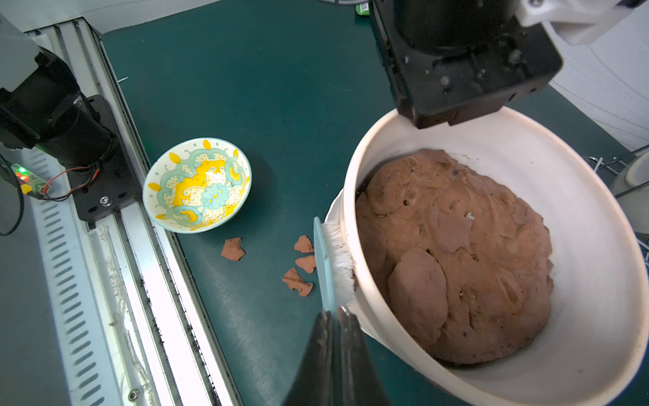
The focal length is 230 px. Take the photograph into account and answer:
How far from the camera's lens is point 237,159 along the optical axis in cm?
31.7

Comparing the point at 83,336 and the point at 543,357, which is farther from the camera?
the point at 83,336

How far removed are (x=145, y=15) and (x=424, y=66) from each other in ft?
2.10

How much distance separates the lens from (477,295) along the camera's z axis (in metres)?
0.18

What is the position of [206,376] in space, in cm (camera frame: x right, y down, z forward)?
(-13.7, 18.5, 25.6)

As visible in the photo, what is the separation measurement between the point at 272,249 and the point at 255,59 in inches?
14.30

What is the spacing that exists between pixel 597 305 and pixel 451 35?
204 mm

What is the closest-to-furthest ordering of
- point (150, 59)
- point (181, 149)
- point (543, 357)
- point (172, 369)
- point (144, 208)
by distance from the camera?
point (543, 357), point (172, 369), point (181, 149), point (144, 208), point (150, 59)

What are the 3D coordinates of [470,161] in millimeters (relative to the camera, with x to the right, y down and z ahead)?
(148, -36, 238)

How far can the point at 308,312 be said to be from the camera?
0.29 m

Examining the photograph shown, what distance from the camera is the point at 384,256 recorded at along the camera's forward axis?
0.20 metres

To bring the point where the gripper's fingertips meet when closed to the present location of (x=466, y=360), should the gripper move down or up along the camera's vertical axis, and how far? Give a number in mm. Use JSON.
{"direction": "down", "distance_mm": 61}

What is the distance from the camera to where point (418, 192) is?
0.22m

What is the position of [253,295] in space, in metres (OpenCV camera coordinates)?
(-0.096, 0.115, 0.290)

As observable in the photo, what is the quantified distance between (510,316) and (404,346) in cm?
12.0

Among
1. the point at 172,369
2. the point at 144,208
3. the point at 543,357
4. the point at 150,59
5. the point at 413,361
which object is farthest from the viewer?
the point at 150,59

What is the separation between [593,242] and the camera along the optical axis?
0.577 ft

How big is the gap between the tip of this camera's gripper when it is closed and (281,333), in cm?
21.4

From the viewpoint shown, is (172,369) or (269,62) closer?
(172,369)

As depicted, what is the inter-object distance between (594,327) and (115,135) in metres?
0.57

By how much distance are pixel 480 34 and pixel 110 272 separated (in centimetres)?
42.1

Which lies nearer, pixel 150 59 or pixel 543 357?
pixel 543 357

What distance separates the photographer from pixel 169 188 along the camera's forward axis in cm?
30.6

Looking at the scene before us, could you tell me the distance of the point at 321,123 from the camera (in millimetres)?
405

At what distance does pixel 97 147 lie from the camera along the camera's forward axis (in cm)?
31.8

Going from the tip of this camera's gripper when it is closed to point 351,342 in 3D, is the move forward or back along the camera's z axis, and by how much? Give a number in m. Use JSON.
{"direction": "back", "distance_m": 0.025}

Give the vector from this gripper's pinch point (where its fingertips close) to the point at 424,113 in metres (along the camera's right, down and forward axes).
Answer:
(0.051, -0.094, 0.027)
